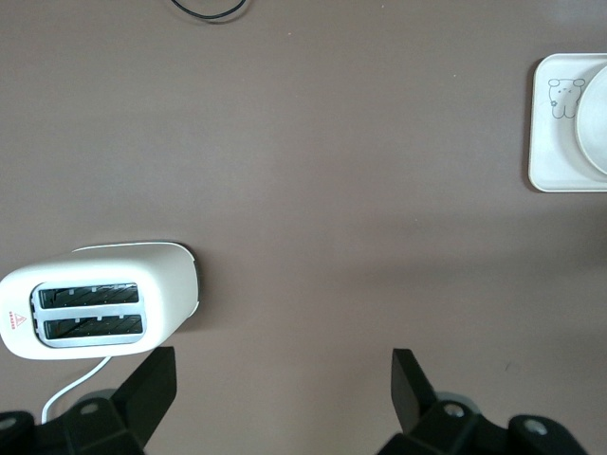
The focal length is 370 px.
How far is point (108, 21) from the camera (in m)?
0.57
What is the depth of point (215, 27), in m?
0.58
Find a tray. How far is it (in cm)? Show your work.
Position in the image: (550, 142)
Endpoints: (568, 54), (568, 191)
Size in pixels = 191 - 54 = 137 px
Real size ~ 22.2 cm
Distance = focal length * real size / size in pixels = 370 * 22.2 / 137 = 60.0 cm
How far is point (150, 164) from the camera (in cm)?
59.6
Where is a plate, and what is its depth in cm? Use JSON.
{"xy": [593, 123], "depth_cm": 60.3}
